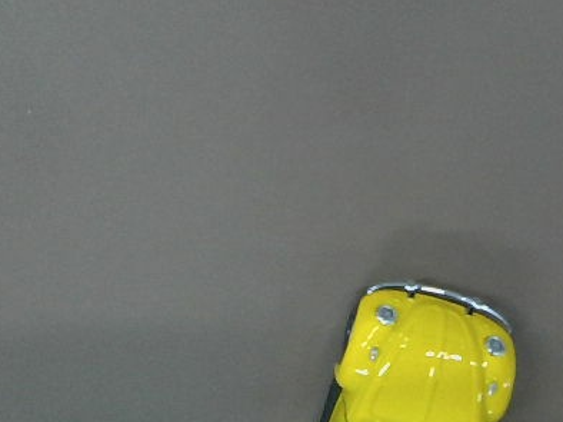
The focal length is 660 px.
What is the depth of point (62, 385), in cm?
21.3
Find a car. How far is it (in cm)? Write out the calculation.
Position in the image: (426, 371)
Edge pixels: (336, 366), (503, 414)
Span in the image = √((503 - 336)² + (414 - 366)²) = 174 px
Physical span ≈ 4.7 cm
Distance from the camera = focal length · physical span / span in the image = 660 · 4.7 / 174 = 17.8 cm
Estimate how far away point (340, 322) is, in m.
0.207
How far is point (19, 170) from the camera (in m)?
0.202
